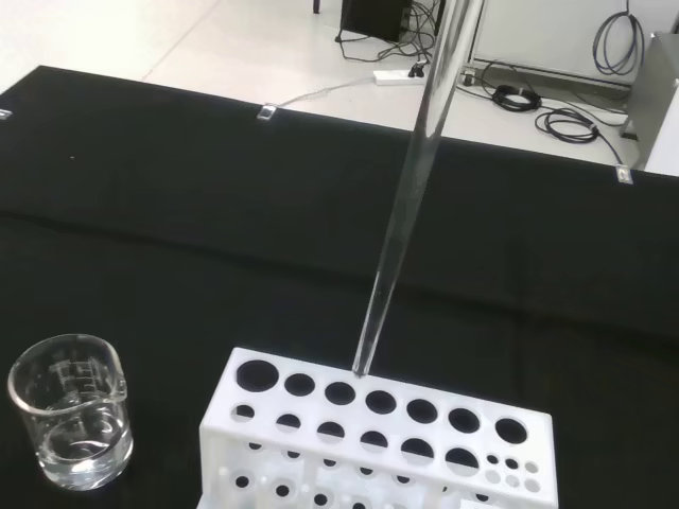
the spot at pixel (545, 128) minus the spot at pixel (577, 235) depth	212.7 centimetres
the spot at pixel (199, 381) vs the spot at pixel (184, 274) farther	The spot at pixel (184, 274)
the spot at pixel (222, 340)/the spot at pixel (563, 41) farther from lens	The spot at pixel (563, 41)
